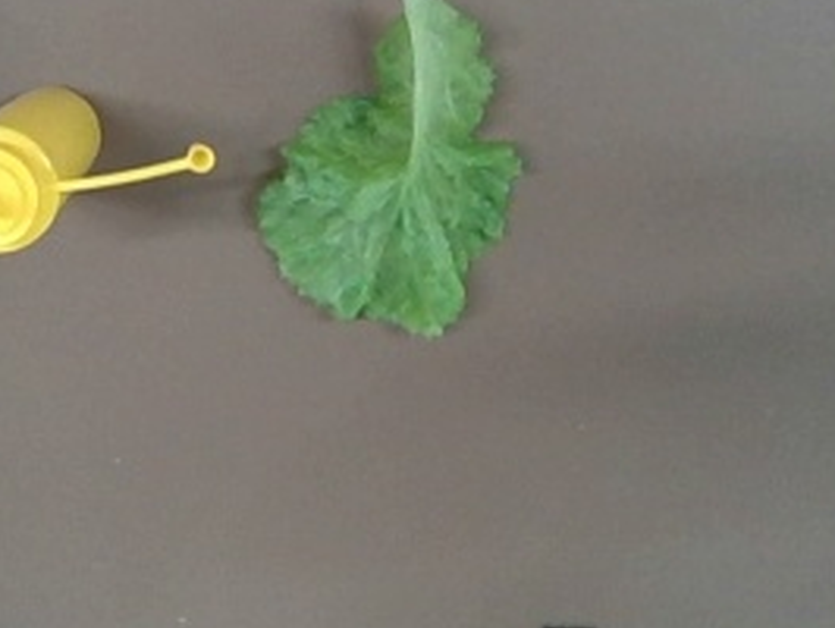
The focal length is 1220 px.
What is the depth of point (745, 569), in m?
0.644
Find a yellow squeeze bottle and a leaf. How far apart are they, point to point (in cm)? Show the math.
Yellow squeeze bottle: at (4, 174), depth ≈ 43.1 cm
Leaf: at (387, 193), depth ≈ 57.0 cm
Gap in the image plane ≈ 14.9 cm
Depth gap = 57.0 − 43.1 = 13.9 cm
Total distance = √(gap in the image plane² + depth gap²) = √(14.9² + 13.9²) = 20.4 cm
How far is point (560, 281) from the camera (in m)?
0.606
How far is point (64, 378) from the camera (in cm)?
61.2
